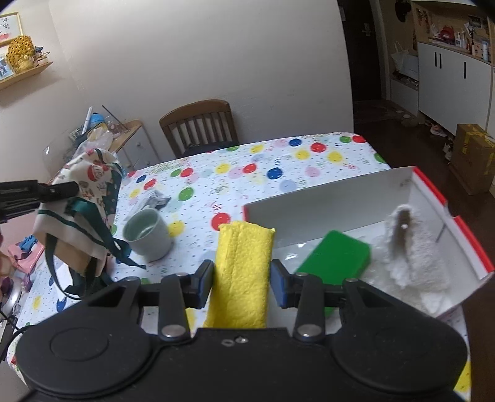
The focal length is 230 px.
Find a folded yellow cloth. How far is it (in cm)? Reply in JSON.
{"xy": [243, 272], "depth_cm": 11.9}
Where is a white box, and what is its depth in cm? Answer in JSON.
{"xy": [324, 198], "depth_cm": 31.2}
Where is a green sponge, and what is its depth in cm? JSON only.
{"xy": [335, 256], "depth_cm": 26.5}
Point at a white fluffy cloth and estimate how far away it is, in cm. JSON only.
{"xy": [414, 263], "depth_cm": 20.5}
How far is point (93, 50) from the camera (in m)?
0.90
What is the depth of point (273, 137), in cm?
133.8
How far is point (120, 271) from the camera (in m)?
0.42
